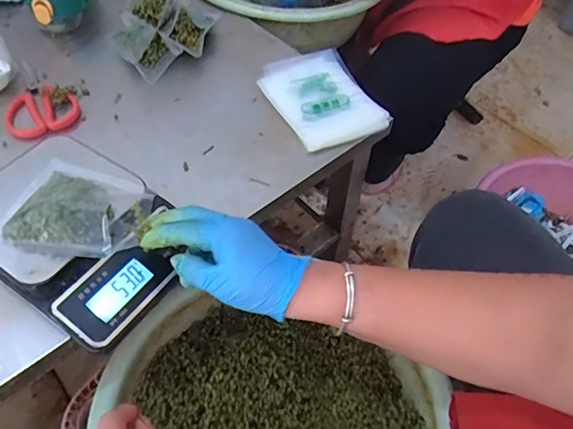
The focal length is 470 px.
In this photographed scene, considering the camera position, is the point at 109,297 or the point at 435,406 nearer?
the point at 109,297

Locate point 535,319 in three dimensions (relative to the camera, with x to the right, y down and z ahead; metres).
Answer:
(0.169, 0.072, 0.322)

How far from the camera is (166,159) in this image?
56.4 cm

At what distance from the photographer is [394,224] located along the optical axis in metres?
1.047

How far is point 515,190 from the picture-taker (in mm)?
1064

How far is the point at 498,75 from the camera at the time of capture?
137.6cm

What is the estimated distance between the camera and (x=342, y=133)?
574mm

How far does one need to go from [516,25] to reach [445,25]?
0.157m

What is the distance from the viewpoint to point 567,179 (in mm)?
1010

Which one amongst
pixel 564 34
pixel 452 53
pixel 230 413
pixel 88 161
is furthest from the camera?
pixel 564 34

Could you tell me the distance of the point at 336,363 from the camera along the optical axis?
59.0 centimetres

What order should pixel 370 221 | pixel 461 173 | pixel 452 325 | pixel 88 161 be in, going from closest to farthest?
pixel 452 325 < pixel 88 161 < pixel 370 221 < pixel 461 173

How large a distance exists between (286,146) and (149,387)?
1.084 ft

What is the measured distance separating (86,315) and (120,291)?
0.035 metres

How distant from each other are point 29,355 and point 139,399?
0.548 feet

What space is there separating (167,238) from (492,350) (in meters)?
0.264

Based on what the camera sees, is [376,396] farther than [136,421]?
Yes

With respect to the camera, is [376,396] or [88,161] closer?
[88,161]

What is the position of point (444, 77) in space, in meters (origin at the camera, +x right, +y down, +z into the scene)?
(0.305, -0.264, 0.915)

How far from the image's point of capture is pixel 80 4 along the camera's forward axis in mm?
714

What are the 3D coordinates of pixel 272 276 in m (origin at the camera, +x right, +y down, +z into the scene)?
(-0.012, 0.050, 0.381)

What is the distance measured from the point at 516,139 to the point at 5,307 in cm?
119.0

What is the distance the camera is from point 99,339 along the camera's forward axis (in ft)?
1.363
